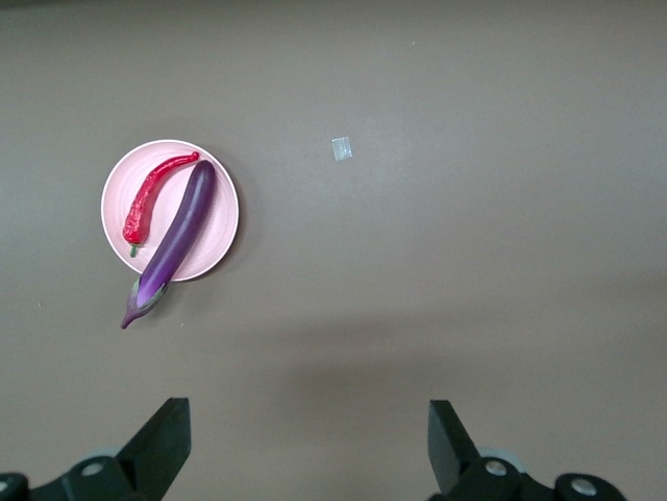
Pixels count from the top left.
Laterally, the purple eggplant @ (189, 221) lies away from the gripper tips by 19.0 cm to the left.
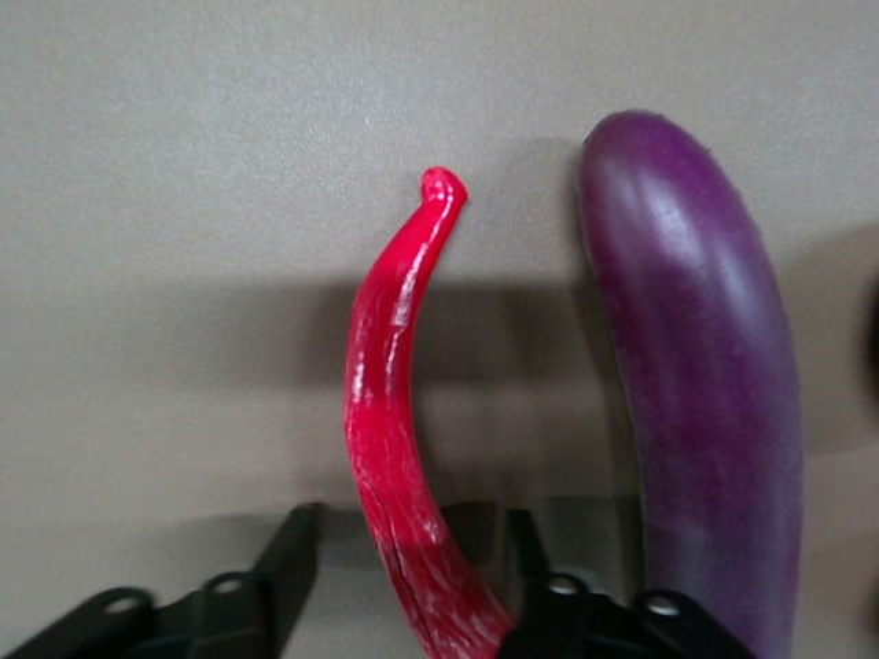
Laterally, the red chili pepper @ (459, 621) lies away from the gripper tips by 1.5 cm to the right.
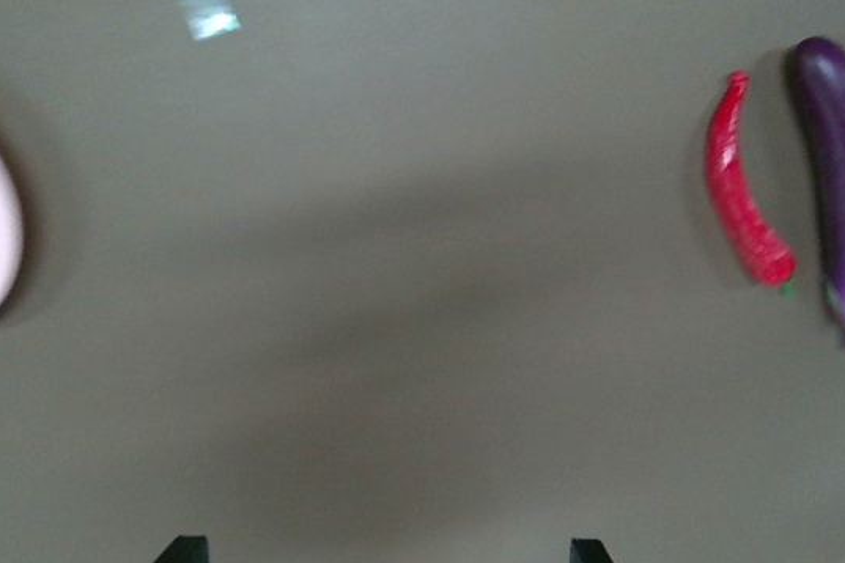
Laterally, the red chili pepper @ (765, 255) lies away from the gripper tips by 26.1 cm to the right.
